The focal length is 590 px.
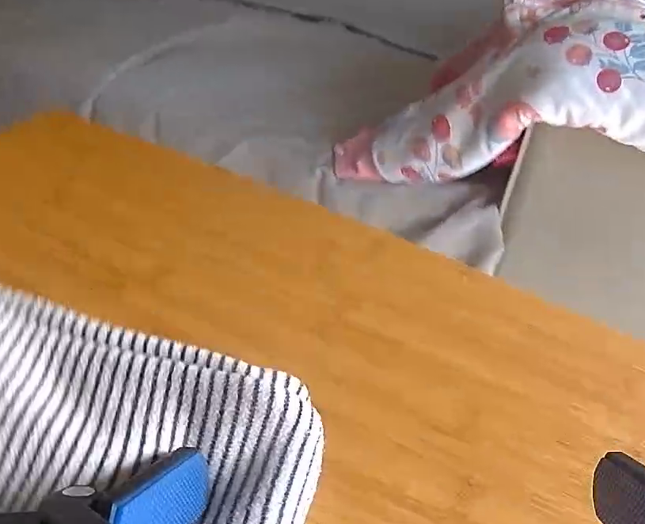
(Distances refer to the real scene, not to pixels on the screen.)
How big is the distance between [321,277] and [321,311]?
1.21 inches

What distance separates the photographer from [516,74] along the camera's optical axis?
488mm

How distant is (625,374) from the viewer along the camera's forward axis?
0.30m

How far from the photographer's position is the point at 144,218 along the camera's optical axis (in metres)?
0.35

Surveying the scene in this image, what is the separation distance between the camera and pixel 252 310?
0.978 ft

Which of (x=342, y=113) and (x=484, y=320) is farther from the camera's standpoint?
(x=342, y=113)

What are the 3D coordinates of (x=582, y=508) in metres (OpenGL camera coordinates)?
(0.109, -0.104, -0.218)

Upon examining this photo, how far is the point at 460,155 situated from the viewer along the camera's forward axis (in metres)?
0.55

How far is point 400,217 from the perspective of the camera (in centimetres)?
63.1

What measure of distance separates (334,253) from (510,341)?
0.377 ft

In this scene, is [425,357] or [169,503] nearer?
[169,503]

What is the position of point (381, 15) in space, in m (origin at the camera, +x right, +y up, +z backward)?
(0.114, 0.532, -1.195)

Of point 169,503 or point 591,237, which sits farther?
point 591,237

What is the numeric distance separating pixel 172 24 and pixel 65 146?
2.362ft

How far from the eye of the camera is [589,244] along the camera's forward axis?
548mm

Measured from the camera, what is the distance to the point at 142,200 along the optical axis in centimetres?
37.2

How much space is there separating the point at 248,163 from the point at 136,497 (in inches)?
24.56

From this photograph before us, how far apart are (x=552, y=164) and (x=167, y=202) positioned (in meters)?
0.35

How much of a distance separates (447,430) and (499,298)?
11.6 cm

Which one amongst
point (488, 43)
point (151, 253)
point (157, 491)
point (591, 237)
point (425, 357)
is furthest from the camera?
point (488, 43)

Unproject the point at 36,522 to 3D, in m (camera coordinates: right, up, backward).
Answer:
(-0.049, -0.041, -0.084)

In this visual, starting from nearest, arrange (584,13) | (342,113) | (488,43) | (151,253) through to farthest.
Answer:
1. (151,253)
2. (584,13)
3. (488,43)
4. (342,113)

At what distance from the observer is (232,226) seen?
0.36 metres
